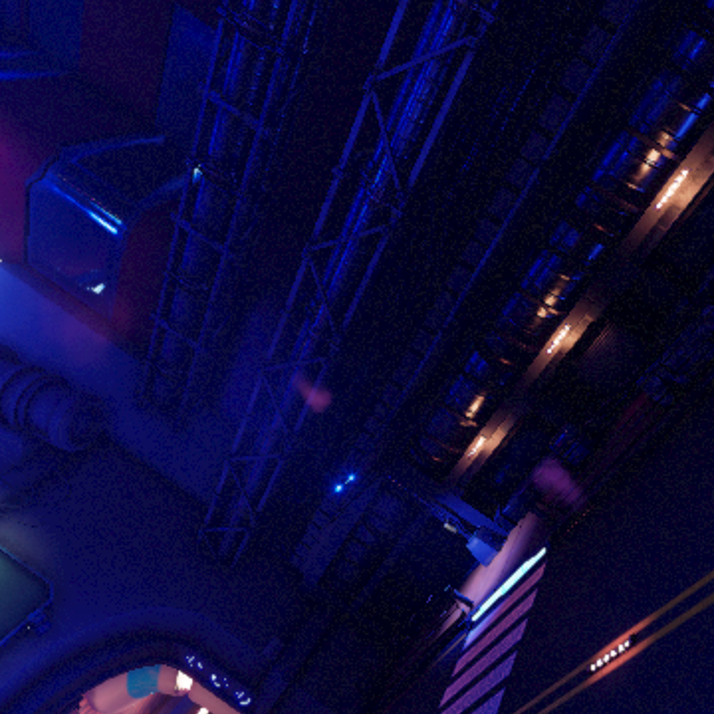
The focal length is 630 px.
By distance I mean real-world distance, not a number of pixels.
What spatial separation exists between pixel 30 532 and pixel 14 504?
1380 mm

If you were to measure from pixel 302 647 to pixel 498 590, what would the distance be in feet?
39.3

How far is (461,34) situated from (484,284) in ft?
18.9

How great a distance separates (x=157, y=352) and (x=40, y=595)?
41.4 feet

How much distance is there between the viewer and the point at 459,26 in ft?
50.2

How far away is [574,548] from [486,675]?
3866 millimetres

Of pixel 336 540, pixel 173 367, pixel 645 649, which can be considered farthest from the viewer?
pixel 173 367

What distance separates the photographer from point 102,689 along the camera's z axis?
30.5m

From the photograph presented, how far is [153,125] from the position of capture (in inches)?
1470

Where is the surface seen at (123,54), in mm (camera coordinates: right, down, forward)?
(-11667, -15198, 36107)

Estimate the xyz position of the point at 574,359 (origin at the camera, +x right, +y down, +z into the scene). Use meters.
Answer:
(6.76, 0.15, 19.14)

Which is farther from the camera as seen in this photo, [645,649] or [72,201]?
[72,201]

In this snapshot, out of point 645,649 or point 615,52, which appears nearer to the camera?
point 645,649

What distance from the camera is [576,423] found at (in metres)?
19.5

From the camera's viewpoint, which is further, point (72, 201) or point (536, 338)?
point (72, 201)

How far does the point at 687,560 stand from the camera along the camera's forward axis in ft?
30.6

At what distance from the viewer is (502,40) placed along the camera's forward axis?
1636cm

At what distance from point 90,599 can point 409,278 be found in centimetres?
1855

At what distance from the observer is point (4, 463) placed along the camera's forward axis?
1172 inches

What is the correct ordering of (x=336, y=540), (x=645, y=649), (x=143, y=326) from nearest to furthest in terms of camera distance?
(x=645, y=649) → (x=336, y=540) → (x=143, y=326)

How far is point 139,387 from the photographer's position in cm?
3247

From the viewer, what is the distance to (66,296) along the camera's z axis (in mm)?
34317

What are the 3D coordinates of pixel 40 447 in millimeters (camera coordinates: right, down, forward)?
(-14107, 4274, 29943)
